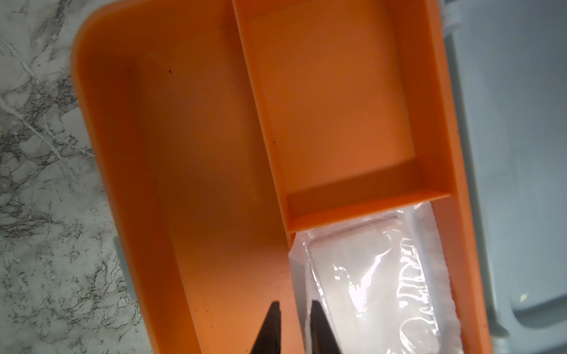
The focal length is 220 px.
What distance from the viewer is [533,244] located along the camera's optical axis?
113 millimetres

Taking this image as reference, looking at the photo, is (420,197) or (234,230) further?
(234,230)

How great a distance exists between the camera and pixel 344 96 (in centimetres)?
11.4

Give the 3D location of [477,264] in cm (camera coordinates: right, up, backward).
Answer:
(8.3, -3.5, -9.1)

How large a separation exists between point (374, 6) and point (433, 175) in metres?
0.08

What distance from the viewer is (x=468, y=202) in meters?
0.09

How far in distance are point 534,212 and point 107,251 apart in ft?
1.18

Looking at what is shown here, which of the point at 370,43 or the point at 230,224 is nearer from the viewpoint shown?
the point at 370,43

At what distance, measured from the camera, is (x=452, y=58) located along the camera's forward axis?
96mm

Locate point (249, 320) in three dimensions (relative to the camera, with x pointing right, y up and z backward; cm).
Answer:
(-2.1, -8.3, -13.4)

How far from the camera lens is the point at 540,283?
116 mm

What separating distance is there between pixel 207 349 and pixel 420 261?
5.31 inches

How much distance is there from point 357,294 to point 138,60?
0.542 ft

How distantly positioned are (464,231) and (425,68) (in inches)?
2.60

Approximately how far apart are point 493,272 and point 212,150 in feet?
0.49

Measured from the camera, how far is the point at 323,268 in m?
0.12

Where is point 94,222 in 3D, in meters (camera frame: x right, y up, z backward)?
(-0.207, -0.048, -0.250)

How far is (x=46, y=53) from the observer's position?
240mm

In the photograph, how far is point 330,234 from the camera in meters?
0.11

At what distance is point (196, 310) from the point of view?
0.446 feet
